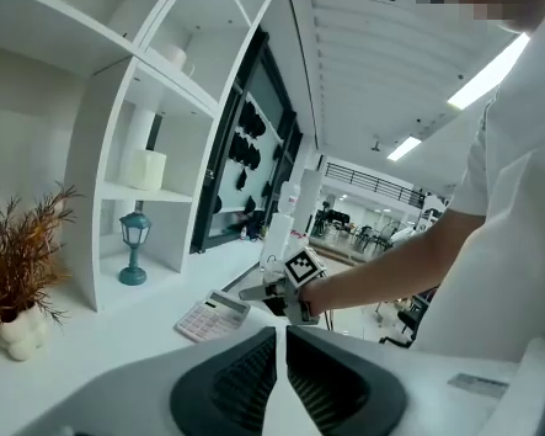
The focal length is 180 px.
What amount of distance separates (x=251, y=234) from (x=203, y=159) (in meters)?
2.16

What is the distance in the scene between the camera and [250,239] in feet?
8.61

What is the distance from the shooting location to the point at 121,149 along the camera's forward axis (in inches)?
20.43

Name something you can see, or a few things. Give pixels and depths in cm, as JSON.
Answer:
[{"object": "calculator", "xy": [210, 318], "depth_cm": 37.5}]

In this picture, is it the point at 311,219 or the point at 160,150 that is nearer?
the point at 160,150

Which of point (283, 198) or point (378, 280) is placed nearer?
point (378, 280)

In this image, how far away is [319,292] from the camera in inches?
14.16

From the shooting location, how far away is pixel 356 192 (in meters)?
4.98

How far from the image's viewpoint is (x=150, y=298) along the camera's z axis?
15.04 inches

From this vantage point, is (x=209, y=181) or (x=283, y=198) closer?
(x=209, y=181)

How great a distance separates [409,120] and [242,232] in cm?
299.2

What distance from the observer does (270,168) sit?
295.1 cm

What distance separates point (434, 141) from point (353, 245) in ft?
9.94

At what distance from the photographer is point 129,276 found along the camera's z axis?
0.40 metres

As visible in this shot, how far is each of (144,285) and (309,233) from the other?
3.88 metres

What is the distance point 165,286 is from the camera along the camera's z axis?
1.471 ft

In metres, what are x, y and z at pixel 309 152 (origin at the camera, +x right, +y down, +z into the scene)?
(0.793, -1.437, 3.931)

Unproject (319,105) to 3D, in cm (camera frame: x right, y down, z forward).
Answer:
(77.7, -191.3, 289.1)
